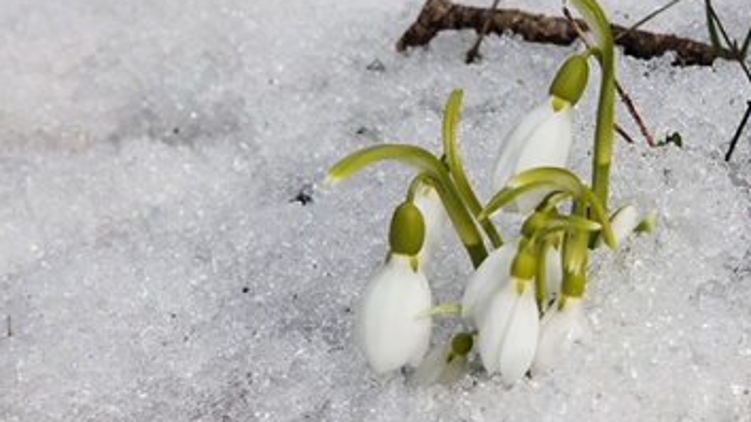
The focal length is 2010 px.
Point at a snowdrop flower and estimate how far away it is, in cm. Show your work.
Position in the image: (397, 300)
Edge pixels: (387, 372), (410, 204)
Apparent span = sqrt((410 - 387)**2 + (372 - 204)**2) = 170 px
Actual span ~ 2.7 cm
Distance = focal length * actual span / apparent span = 2010 * 2.7 / 170 = 31.9 cm
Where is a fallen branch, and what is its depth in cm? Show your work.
Position in the image: (546, 30)
Edge pixels: (418, 18), (728, 56)
Apparent span = sqrt((728 - 418)**2 + (56 - 18)**2) = 312 px
Actual span ~ 7.2 cm
Distance = focal length * actual span / apparent span = 2010 * 7.2 / 312 = 46.4 cm
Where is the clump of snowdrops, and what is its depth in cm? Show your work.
Position in the image: (505, 268)
Edge pixels: (416, 382), (607, 22)
Apparent span = sqrt((607 - 416)**2 + (382 - 22)**2) = 408 px
Actual span ~ 6.6 cm
Distance = focal length * actual span / apparent span = 2010 * 6.6 / 408 = 32.5 cm
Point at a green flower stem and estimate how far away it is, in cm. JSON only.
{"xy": [607, 75], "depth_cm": 33.2}
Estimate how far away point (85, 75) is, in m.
0.476
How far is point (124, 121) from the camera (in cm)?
46.2
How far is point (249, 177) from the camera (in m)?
0.434
